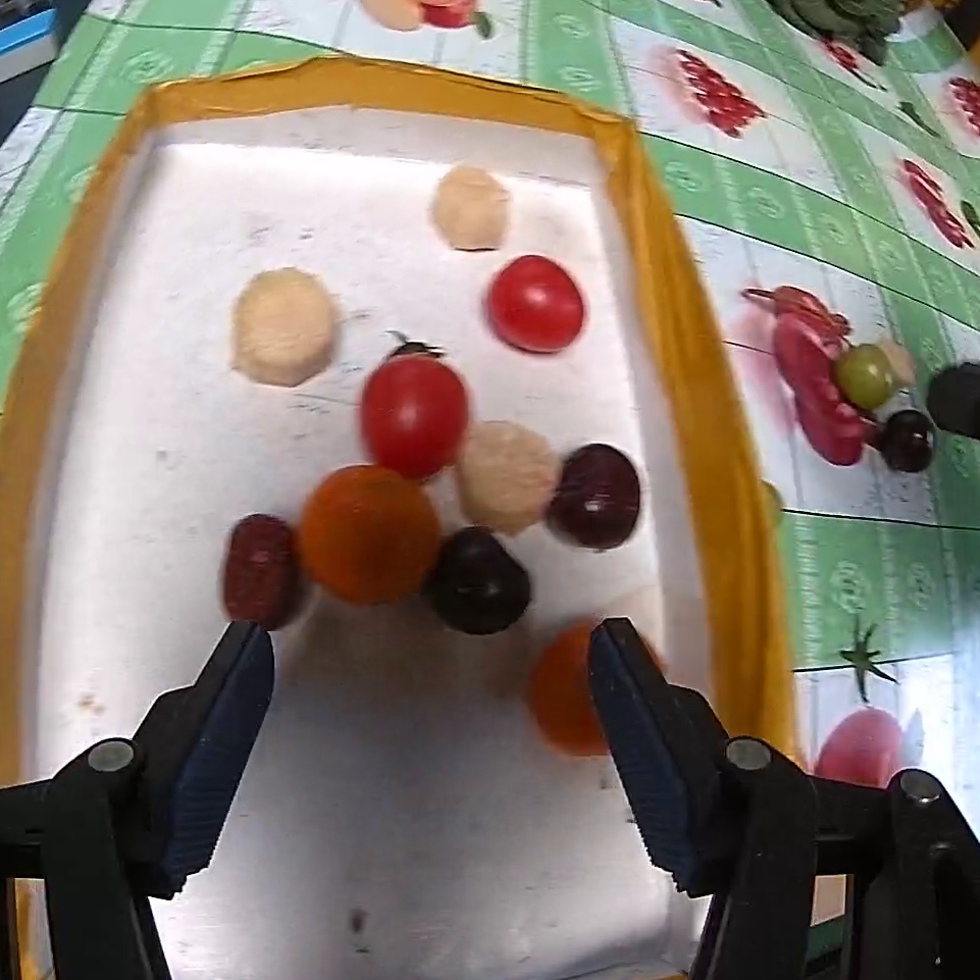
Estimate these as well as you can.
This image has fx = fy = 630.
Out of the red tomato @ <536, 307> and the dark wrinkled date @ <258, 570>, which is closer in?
dark wrinkled date

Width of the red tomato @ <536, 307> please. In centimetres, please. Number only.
3.1

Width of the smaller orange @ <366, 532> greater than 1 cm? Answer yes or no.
yes

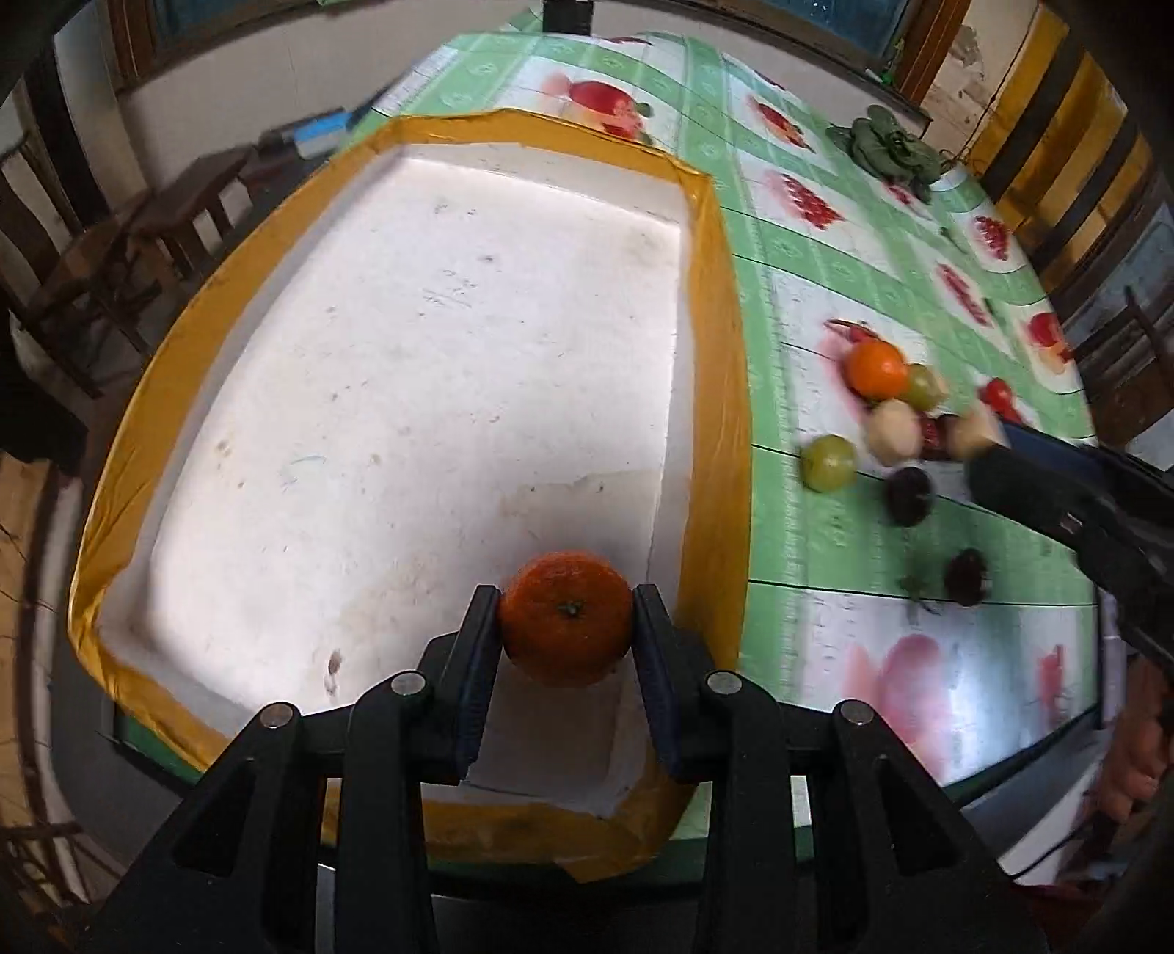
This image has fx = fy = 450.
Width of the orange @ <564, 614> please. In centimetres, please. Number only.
3.2

